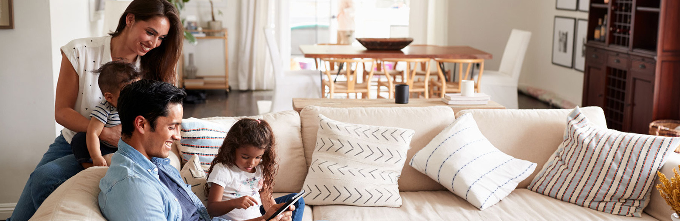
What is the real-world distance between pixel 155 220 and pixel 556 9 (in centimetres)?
665

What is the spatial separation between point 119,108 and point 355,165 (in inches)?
47.4

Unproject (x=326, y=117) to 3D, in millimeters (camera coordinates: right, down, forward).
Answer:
(-61, 34, 2701)

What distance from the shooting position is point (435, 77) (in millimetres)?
6625

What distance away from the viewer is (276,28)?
7672mm

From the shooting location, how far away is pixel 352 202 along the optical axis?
8.13ft

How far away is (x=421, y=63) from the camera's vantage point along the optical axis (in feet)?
23.6

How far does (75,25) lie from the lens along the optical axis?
12.6 feet

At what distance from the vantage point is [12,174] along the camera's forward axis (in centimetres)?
322

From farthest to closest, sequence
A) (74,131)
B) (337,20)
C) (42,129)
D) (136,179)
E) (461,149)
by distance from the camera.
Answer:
(337,20) > (42,129) > (461,149) > (74,131) > (136,179)

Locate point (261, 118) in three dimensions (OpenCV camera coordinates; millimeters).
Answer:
(-351, 35, 2646)

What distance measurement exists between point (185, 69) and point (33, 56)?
14.6 ft

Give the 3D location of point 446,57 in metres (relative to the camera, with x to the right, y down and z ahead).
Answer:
(1.00, -0.50, 5.55)

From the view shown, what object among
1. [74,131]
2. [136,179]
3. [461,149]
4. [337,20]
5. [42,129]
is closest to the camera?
[136,179]

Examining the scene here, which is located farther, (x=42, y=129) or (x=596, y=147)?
(x=42, y=129)

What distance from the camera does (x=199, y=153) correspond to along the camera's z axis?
2482mm

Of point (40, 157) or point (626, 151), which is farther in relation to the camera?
point (40, 157)

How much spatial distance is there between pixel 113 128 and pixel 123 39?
1.16ft

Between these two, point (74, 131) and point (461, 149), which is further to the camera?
point (461, 149)

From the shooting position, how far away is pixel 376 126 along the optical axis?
2660 millimetres

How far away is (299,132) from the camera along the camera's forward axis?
274 cm

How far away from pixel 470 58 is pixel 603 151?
3.10 metres

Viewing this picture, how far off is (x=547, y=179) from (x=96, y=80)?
6.40ft
